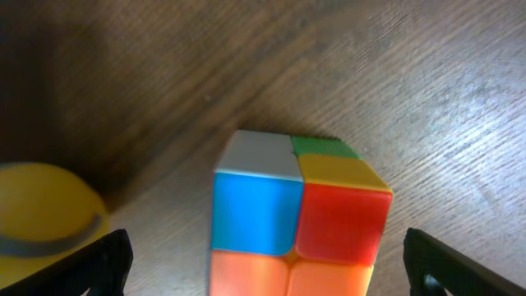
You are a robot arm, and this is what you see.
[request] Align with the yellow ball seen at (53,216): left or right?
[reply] Left, as far as I can tell.
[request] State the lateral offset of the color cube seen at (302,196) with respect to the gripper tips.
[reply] About 1.2 centimetres to the right, I think.
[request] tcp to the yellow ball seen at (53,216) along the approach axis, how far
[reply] Approximately 0.6 centimetres.
